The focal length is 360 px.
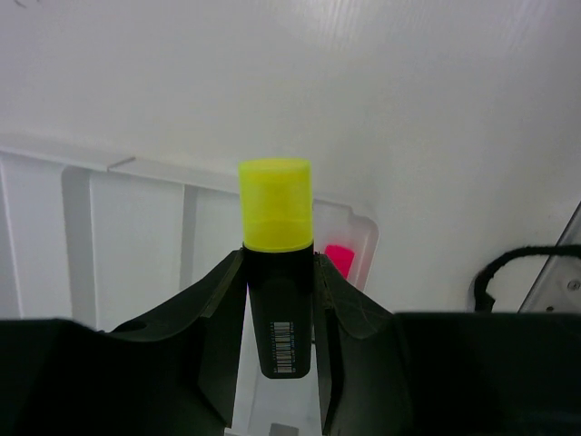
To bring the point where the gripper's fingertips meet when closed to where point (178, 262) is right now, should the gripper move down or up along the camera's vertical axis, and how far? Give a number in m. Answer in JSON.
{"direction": "down", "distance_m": 0.024}

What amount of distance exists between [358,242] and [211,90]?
0.588 feet

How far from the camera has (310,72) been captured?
27.4 centimetres

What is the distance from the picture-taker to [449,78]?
0.869ft

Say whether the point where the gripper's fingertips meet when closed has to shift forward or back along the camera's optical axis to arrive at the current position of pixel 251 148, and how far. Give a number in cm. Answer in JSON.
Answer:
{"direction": "forward", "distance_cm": 15.1}

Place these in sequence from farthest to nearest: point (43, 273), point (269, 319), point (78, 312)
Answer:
1. point (43, 273)
2. point (78, 312)
3. point (269, 319)

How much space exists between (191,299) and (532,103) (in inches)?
11.40

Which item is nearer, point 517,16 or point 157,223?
point 517,16

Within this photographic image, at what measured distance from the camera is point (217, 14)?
26.8cm

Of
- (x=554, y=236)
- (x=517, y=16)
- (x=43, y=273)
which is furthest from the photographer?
(x=43, y=273)

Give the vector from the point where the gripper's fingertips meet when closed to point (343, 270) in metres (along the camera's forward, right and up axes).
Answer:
(0.161, 0.050, -0.027)

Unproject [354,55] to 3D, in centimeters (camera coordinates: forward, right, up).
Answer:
(26.7, 4.6, 12.2)

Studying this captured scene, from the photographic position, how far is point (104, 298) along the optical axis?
1.204 ft

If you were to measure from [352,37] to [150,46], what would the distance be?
6.27 inches

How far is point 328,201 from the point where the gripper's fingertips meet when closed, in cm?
16.0

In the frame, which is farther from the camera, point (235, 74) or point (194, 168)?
point (194, 168)

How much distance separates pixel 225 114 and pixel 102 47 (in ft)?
0.369

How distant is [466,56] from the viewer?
0.849 ft

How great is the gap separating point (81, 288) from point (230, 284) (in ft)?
0.999

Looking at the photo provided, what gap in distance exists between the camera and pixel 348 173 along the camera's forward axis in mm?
299

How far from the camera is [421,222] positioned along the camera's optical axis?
30.6cm

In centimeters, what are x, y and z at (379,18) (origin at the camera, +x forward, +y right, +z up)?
(25.7, 6.2, 14.5)

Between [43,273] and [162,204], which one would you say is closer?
[162,204]

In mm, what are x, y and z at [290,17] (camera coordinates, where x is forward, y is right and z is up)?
(263, -2, 149)

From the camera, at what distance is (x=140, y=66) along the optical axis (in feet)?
0.942

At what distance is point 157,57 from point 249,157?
0.351ft

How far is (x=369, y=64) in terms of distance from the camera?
0.268 meters
